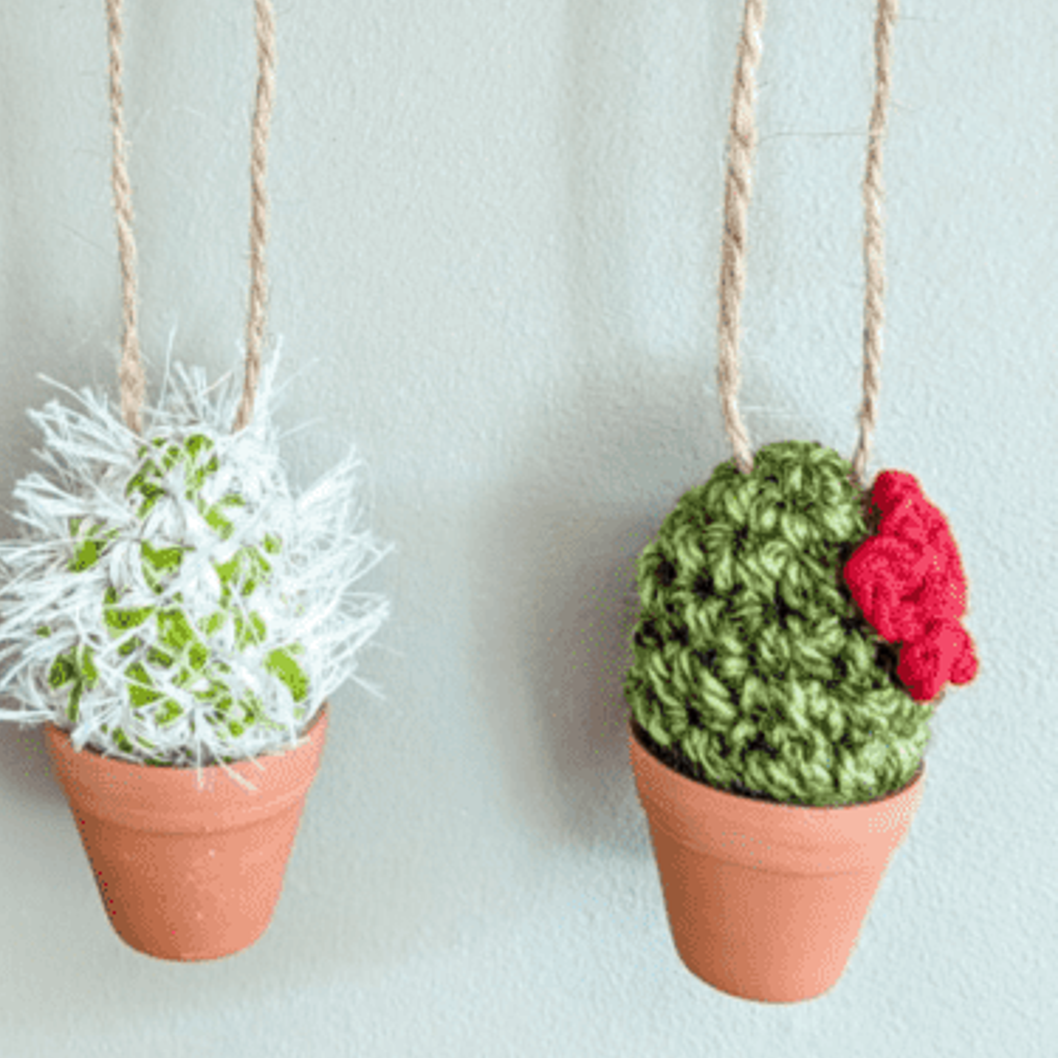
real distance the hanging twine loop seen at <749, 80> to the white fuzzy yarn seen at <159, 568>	11.3 centimetres
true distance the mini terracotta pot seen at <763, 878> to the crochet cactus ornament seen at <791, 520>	5.1 centimetres
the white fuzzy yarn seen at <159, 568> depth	39.3 centimetres
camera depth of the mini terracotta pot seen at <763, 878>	39.2 centimetres
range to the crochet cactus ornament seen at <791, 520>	39.2 centimetres
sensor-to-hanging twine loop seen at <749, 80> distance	40.8 centimetres
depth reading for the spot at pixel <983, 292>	42.9 centimetres
